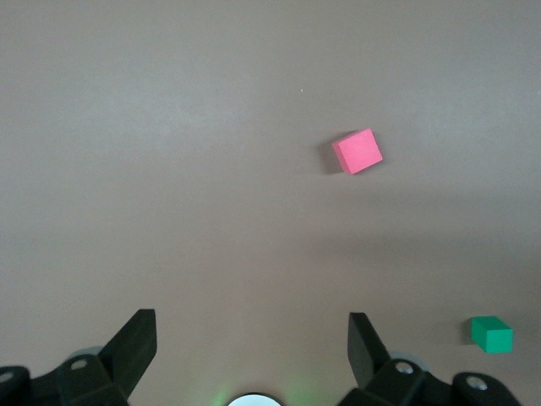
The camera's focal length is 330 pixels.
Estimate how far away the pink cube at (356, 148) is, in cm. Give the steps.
True size: about 6.2 cm
Opposite edges: (350, 134), (365, 167)
Apparent size = sqrt((365 - 350)^2 + (167 - 134)^2) = 36 px
Distance = focal length * true size / apparent size = 330 * 6.2 / 36 = 56.8 cm
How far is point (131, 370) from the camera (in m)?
0.127
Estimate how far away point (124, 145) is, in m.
0.620
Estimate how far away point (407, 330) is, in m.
0.684
